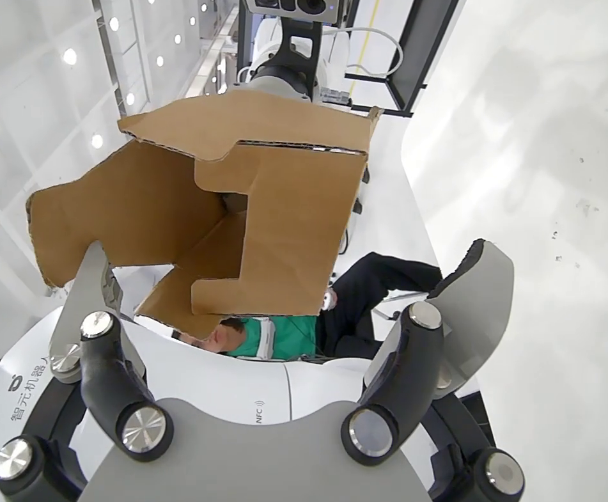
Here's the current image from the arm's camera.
Prompt: Judge whether point 295,258 lies more than 8 centimeters away from the camera.
Response: Yes

Prompt: Who's closer to the camera, point 75,64 or point 324,485?
Response: point 324,485

Prompt: point 490,39 or point 182,413 nearer to camera
Response: point 182,413

Prompt: Is point 129,20 nearer the camera than point 96,272 is?
Response: No

Prompt: Between point 295,258 and point 324,485, what's the distance, in cm? Just the number.
Response: 8.5

